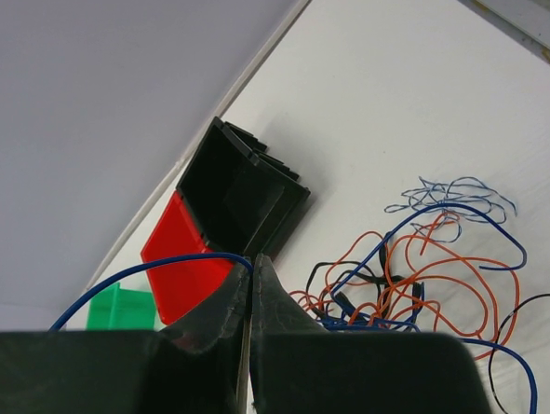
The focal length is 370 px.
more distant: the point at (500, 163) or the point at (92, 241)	The point at (92, 241).
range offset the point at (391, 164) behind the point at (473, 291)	8.5 centimeters.
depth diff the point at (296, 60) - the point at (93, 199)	-25.5 centimeters.
